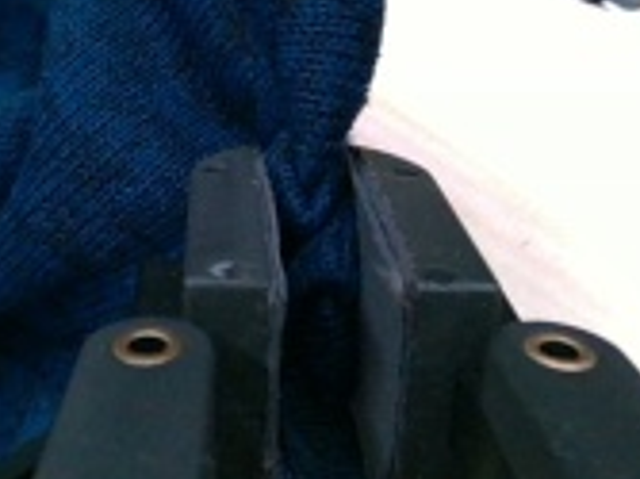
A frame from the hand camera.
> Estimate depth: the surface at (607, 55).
Maybe 30.3 cm.
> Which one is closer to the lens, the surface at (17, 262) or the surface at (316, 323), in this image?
The surface at (316, 323) sits closer.
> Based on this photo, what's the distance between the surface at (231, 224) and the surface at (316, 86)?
About 2.4 cm.
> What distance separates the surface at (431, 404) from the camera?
8.0 cm.
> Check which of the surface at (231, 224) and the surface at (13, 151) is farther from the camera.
The surface at (13, 151), it's more distant.
